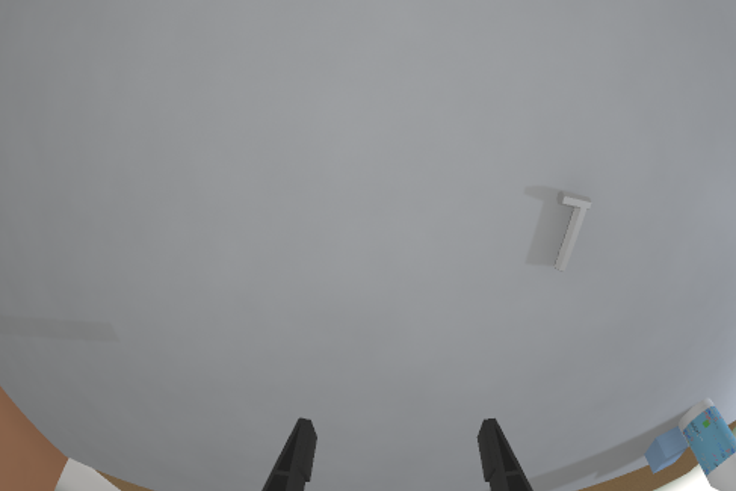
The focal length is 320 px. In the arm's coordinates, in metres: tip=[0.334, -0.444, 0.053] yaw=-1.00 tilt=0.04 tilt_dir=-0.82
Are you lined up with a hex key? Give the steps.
Hex key: pixel (573, 224)
Going straight down, the gripper lands at: (393, 331)
Offset right in the picture ≈ 0.087 m
Offset up in the picture ≈ 0.067 m
Picture right, in the arm's axes = (cos(yaw), sin(yaw)) = (cos(-1.00), sin(-1.00)) = (0.540, -0.841)
Picture up, in the arm's axes = (-sin(yaw), cos(yaw)) = (0.841, 0.540)
Move = offset right × picture right + offset up × picture up = 0.087 × (0.540, -0.841) + 0.067 × (0.841, 0.540) = (0.103, -0.037) m
Target = tip + move = (0.334, -0.444) + (0.103, -0.037) = (0.437, -0.481) m
Length of the move = √(0.103² + (-0.037)²) = 0.109 m
Lined up (within 0.02 m)? 0.109 ≥ 0.02, so no
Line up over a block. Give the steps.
Block: pixel (665, 449)
Going straight down, the gripper lands at: (393, 331)
Offset right in the picture ≈ 0.361 m
Offset up in the picture ≈ -0.223 m
Picture right, in the arm's axes = (cos(yaw), sin(yaw)) = (cos(-1.00), sin(-1.00)) = (0.540, -0.841)
Picture up, in the arm's axes = (-sin(yaw), cos(yaw)) = (0.841, 0.540)
Move = offset right × picture right + offset up × picture up = 0.361 × (0.540, -0.841) + (-0.223) × (0.841, 0.540) = (0.007, -0.424) m
Target = tip + move = (0.334, -0.444) + (0.007, -0.424) = (0.341, -0.868) m
Length of the move = √(0.007² + (-0.424)²) = 0.424 m
Lined up to begin with (within 0.02 m)? 0.424 ≥ 0.02, so no
